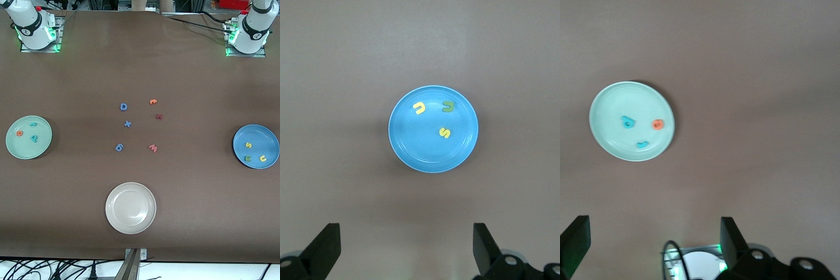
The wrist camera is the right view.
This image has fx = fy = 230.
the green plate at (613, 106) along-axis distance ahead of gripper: 39 centimeters
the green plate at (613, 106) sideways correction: left: 12 centimeters
